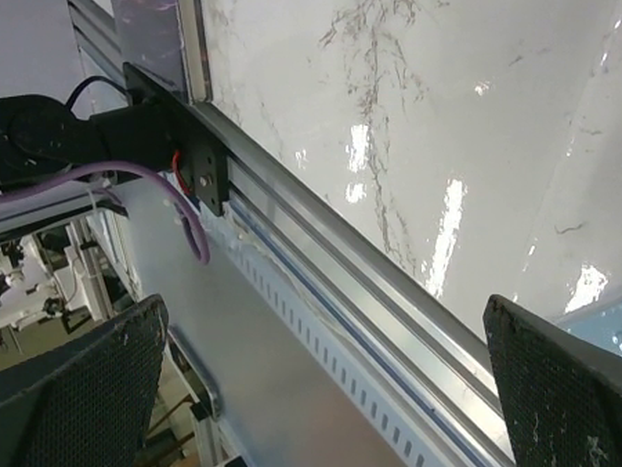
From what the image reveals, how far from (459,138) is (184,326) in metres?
0.632

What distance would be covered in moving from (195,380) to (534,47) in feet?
2.366

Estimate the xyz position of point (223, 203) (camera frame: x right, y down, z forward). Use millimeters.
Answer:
(-74, -25, 460)

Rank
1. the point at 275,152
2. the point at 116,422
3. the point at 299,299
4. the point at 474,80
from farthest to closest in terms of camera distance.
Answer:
the point at 299,299, the point at 275,152, the point at 474,80, the point at 116,422

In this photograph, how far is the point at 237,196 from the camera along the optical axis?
0.432 meters

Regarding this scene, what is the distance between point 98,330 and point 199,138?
0.327 meters

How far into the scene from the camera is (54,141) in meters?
0.411

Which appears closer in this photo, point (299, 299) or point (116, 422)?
point (116, 422)

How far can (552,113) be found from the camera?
0.577ft

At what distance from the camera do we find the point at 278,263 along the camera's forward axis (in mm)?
400

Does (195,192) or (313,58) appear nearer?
(313,58)

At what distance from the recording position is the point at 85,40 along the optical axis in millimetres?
670

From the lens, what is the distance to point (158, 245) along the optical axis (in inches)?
28.62

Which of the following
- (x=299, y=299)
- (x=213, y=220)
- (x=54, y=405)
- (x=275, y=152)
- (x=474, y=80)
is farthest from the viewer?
(x=213, y=220)

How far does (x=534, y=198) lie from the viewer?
19.4cm

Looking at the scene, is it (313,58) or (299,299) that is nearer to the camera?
(313,58)

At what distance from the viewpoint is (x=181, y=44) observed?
1.257 ft

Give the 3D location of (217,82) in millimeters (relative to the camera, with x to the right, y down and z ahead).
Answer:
(-67, -109, 390)

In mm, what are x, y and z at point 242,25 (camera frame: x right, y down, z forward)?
(-42, -127, 331)

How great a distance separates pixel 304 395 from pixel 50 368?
0.389 m

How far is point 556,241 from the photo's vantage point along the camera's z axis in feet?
0.630

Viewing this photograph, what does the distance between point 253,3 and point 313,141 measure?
87 mm

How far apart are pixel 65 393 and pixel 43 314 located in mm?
1490
